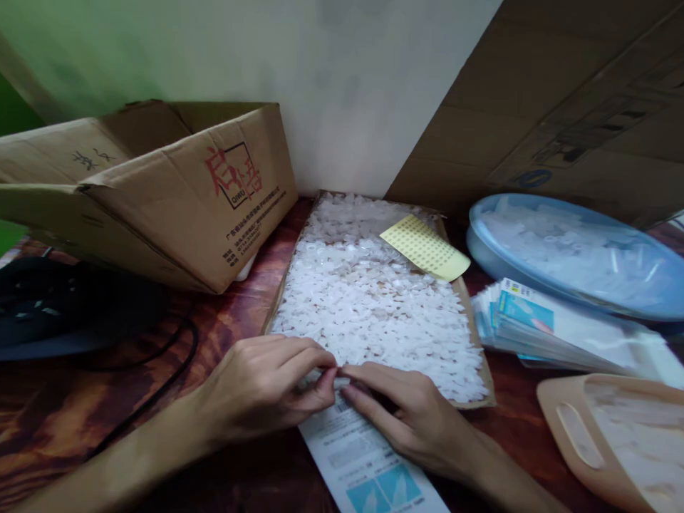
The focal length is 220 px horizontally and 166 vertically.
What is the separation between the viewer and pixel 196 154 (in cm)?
18.3

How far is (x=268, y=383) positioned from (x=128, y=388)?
19.7 cm

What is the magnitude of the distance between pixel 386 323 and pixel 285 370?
0.612ft

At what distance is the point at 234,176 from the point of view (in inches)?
9.48

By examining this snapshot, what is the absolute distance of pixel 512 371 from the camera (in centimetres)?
32.6

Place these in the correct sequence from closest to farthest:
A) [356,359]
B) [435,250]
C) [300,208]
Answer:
[356,359], [435,250], [300,208]

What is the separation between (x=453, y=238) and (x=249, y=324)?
543 millimetres

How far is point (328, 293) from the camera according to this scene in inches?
13.21

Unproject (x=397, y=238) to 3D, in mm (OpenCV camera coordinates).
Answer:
(94, -42, 401)

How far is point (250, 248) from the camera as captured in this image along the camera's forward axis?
0.310 meters

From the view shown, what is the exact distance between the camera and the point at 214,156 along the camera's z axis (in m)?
0.205

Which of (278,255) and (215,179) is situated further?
(278,255)

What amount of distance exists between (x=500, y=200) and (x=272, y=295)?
1.687 feet

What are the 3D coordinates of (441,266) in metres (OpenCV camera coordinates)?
(0.167, 0.022, 0.405)

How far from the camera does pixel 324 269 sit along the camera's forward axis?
353mm

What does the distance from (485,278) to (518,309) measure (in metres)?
0.146

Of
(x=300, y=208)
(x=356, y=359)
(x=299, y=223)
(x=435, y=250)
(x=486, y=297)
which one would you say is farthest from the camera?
(x=300, y=208)

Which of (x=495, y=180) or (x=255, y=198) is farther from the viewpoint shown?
(x=495, y=180)

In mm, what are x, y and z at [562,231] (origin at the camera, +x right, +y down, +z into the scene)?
(419, -65, 479)

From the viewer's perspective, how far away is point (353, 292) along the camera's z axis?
349 millimetres

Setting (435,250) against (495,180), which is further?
(495,180)

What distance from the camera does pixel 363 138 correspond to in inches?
15.91

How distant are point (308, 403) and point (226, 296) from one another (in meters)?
0.209
